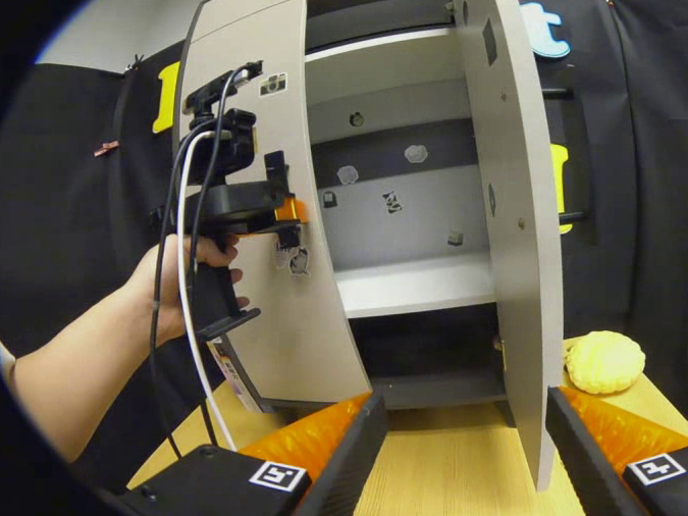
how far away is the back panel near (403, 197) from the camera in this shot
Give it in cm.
70 cm
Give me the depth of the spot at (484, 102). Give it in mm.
256 mm
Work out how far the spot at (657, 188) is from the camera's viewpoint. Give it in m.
0.62 m
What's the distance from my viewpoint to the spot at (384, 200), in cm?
71 cm
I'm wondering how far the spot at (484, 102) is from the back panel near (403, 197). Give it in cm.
44 cm
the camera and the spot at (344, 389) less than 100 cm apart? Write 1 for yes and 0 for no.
1
